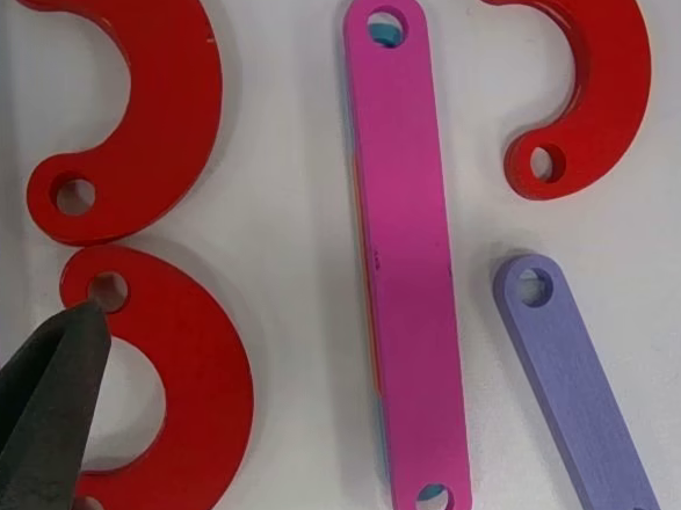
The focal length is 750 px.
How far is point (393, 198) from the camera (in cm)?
18.0
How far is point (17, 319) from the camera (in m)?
0.169
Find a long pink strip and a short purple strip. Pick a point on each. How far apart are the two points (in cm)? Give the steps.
Long pink strip: pixel (406, 257), depth ~ 18.2 cm
Short purple strip: pixel (576, 402), depth ~ 19.5 cm
Offset in the image plane ~ 5.8 cm
Depth offset = 19.5 - 18.2 = 1.3 cm
Straight-line distance = sqrt(offset in the image plane**2 + depth offset**2) = sqrt(5.8**2 + 1.3**2) = 5.9 cm
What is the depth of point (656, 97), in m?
0.204
